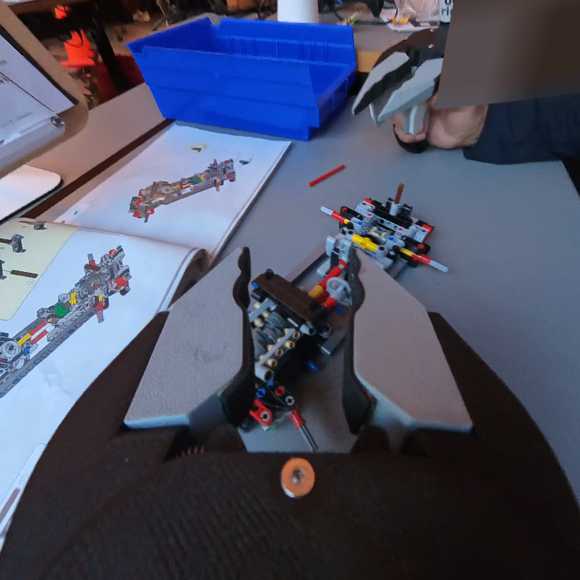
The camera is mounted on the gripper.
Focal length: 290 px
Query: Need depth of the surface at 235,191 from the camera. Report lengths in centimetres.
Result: About 34 cm
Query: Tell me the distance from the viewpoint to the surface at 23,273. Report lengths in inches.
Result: About 10 in
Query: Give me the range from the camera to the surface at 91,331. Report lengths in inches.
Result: About 8 in
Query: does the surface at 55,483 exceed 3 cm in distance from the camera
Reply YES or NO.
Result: YES
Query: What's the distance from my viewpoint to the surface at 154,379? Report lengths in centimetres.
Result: About 7 cm
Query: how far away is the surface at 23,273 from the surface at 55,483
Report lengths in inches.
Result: About 10 in
